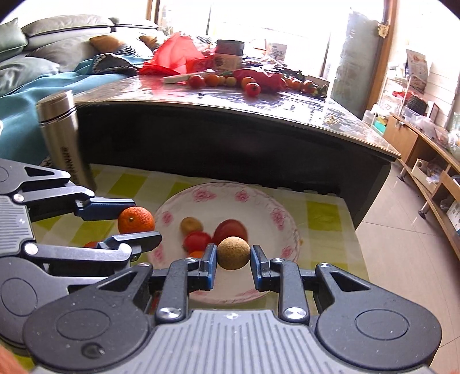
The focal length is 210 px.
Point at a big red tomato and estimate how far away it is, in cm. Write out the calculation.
Pixel: (230, 227)
Endpoints: (214, 233), (246, 229)
Apparent size = √((246 − 214)² + (233 − 229)²) = 32 px
Real size ≈ 3.7 cm
Distance = focal length × real size / apparent size = 210 × 3.7 / 32 = 24.3 cm
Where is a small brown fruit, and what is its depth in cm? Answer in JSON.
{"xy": [190, 225], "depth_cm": 25.4}
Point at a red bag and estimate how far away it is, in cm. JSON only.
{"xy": [175, 56], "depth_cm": 48.5}
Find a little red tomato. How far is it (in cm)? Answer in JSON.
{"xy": [197, 240], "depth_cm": 23.7}
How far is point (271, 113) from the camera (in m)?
0.279
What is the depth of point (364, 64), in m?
1.857
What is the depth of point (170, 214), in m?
0.274
